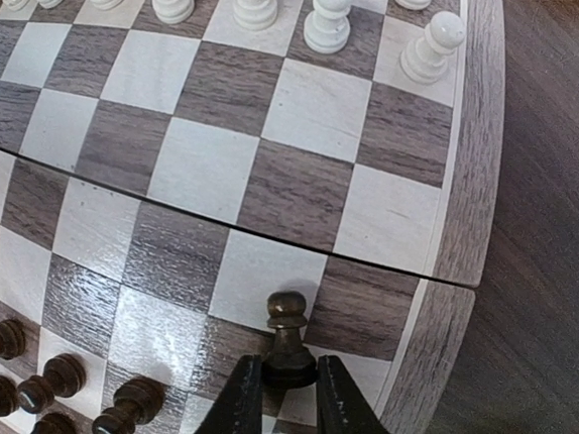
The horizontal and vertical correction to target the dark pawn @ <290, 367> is 0.0 cm to the left and 0.7 cm up.
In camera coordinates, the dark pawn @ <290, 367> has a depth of 8.6 cm.
